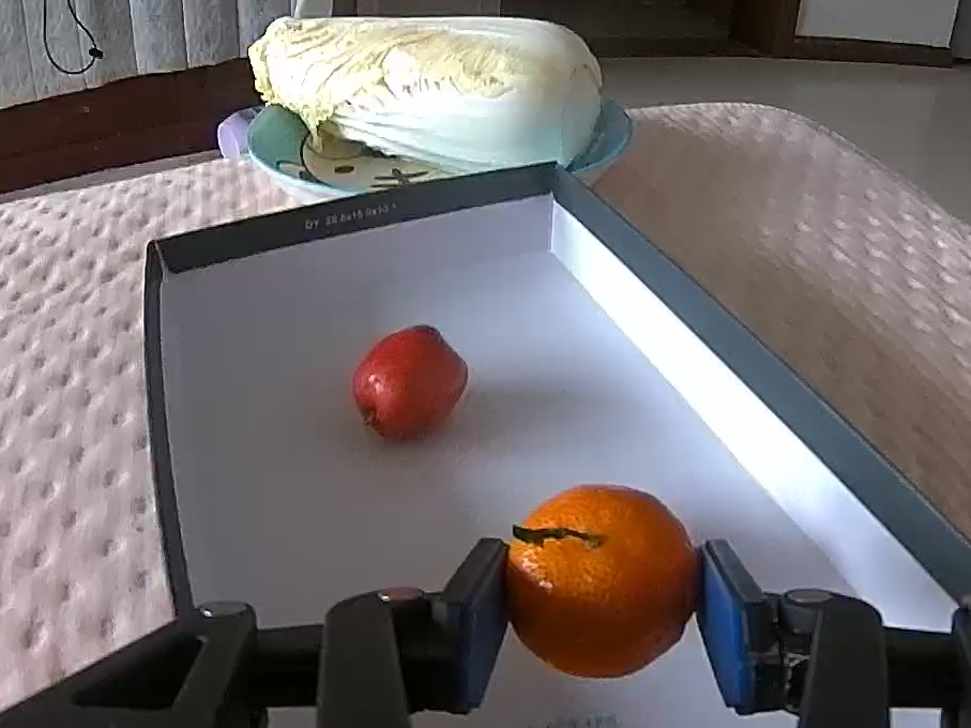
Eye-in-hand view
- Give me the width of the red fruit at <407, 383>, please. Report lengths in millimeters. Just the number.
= 35
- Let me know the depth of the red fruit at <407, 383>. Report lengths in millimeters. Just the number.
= 236
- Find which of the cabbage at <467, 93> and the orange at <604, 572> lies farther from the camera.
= cabbage
